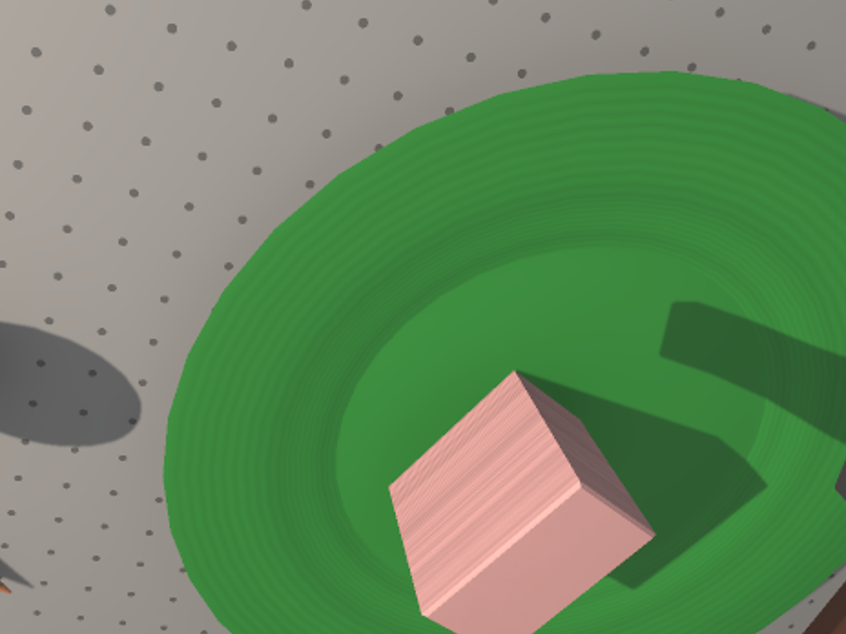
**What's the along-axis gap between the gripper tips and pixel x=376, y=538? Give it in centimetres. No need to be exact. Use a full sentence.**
Along where the gripper points, the separation between its tips and pixel x=376, y=538 is 12 centimetres.

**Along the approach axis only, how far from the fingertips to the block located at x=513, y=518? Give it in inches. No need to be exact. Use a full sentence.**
Ignoring sideways offset, the block located at x=513, y=518 is ahead of the fingertips along the tool axis by 3 inches.

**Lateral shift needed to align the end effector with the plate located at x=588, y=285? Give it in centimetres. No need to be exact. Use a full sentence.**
The lateral shift required before the jaws line up with the plate located at x=588, y=285 is 8 centimetres to the right.

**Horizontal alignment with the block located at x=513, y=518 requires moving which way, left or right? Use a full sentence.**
The lateral correction needed for the block located at x=513, y=518 is to the right.

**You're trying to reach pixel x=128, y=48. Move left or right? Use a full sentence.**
Measured against the claw, pixel x=128, y=48 lies left.

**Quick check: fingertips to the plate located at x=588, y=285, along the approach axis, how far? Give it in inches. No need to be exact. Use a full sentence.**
The approach-axis offset between the TCP and the plate located at x=588, y=285 is 5 inches.

